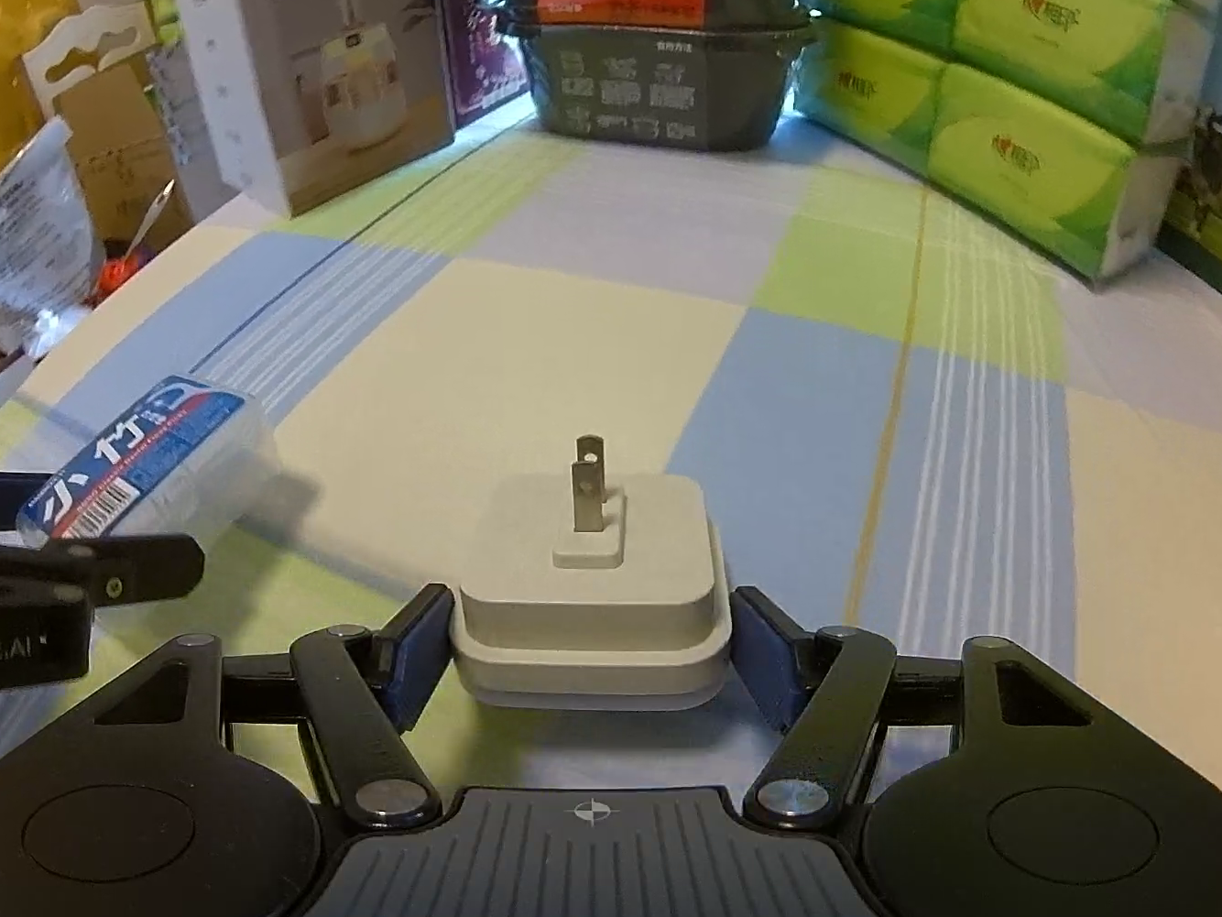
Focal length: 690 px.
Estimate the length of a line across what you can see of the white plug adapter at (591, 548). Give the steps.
Physical span ≈ 5.3 cm
Edge pixels: (590, 708), (593, 437)
Span in the image = √((593 − 590)² + (708 − 437)²) = 271 px
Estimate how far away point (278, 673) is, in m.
0.09
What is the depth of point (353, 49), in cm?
35.0
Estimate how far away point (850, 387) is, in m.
0.25
